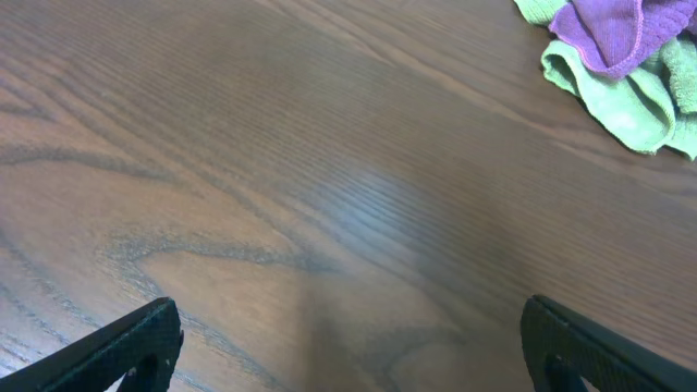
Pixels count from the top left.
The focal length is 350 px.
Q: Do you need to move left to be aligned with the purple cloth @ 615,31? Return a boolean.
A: false
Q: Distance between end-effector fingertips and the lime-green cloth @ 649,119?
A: 35.3cm
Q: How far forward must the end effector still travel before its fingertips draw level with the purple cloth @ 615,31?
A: 25.5cm
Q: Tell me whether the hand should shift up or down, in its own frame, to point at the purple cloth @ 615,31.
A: up
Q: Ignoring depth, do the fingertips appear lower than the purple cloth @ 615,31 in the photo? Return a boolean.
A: true
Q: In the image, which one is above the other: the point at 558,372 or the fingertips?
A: the fingertips
